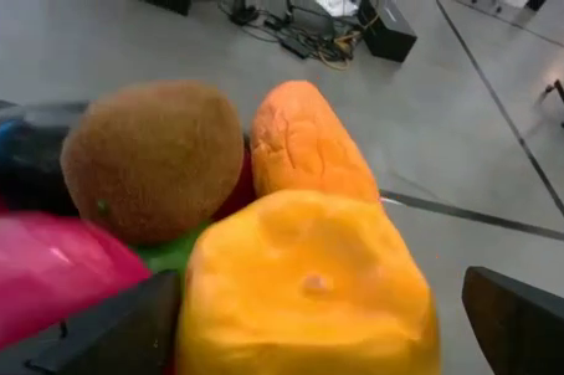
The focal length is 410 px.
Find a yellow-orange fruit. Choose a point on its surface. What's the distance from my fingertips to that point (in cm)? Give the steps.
Where the fingertips would meet: pixel (334, 289), depth ≈ 10.9 cm
Yellow-orange fruit: pixel (308, 316), depth ≈ 10.0 cm
Forward = object depth - fingertip depth = 10.0 - 10.9 = -0.9 cm
Right of the fingertips ≈ -0.7 cm
Down from the fingertips ≈ 0.5 cm
Distance = sqrt(forward^2 + right^2 + down^2) = sqrt((-0.9)^2 + (-0.7)^2 + 0.5^2) = 1.2 cm
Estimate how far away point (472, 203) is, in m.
2.214
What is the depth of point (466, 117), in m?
2.844
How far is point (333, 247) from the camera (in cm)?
11.1
